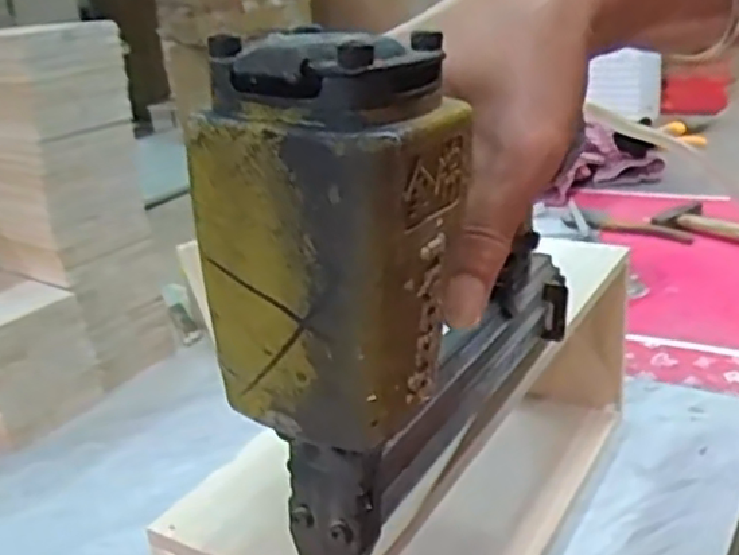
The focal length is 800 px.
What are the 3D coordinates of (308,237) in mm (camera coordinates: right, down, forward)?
(-14, -9, 186)

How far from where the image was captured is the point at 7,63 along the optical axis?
1.890ft

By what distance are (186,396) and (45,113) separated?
0.24m

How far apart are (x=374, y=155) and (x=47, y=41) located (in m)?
0.49

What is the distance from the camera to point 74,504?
0.53m

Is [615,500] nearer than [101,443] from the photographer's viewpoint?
Yes

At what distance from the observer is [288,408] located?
0.21m

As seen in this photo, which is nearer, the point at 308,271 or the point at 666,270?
the point at 308,271

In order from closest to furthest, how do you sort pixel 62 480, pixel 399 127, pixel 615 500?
1. pixel 399 127
2. pixel 615 500
3. pixel 62 480

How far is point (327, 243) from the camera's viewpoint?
0.18 metres

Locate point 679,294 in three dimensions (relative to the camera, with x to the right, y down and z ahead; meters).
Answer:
(0.291, 0.016, 0.766)

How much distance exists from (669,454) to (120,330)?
1.412ft

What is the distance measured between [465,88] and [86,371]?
49.2 cm

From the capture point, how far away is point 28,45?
572mm

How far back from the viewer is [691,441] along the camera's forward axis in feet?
1.74

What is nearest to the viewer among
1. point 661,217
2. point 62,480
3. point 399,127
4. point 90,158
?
point 399,127

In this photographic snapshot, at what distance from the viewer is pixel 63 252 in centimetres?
61.6

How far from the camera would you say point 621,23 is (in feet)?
0.91

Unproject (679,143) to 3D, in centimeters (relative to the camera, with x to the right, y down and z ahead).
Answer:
(48.3, -20.9, 127.1)

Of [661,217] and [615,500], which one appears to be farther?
[661,217]

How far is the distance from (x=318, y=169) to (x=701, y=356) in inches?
21.51

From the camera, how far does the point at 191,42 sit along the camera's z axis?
5.267 feet

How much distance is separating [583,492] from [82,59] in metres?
0.47
